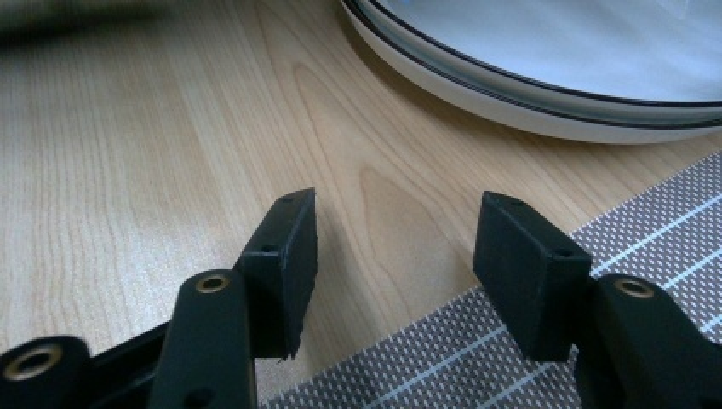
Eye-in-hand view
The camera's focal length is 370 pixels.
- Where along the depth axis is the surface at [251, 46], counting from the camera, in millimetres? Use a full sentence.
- The estimated depth of the surface at [251, 46] from the camera is 158 millimetres.
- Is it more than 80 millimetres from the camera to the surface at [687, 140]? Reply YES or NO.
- YES
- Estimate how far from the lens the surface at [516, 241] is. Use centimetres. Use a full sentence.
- Seen from the camera, the surface at [516, 241] lies at a depth of 7.5 centimetres.
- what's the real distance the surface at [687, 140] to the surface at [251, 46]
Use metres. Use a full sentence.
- The estimated distance from the surface at [251, 46] to the surface at [687, 140] is 0.173 metres.
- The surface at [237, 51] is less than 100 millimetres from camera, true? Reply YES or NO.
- NO
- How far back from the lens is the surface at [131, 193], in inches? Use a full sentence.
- The surface at [131, 193] has a depth from the camera of 4.7 inches.
